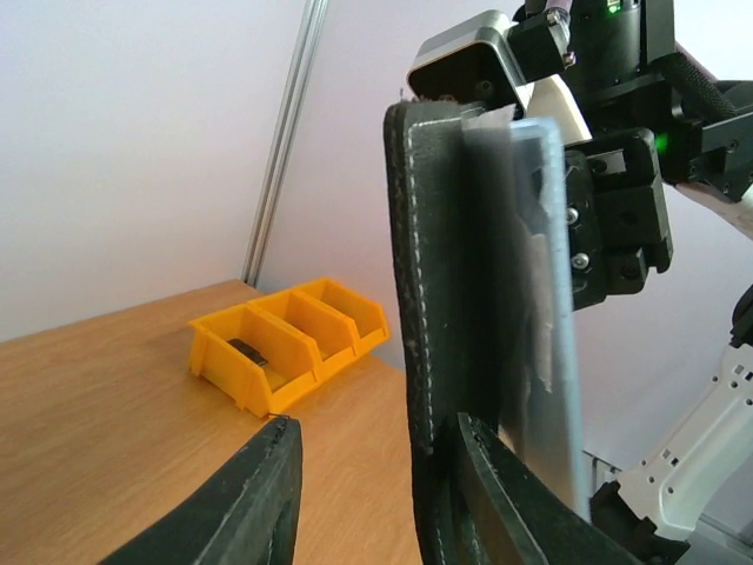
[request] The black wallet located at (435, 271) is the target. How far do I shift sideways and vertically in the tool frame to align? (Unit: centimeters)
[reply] right 1.2 / up 3.2
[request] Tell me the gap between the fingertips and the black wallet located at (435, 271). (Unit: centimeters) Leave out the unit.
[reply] 3.8
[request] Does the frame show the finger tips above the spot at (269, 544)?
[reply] yes
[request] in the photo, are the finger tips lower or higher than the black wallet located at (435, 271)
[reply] lower
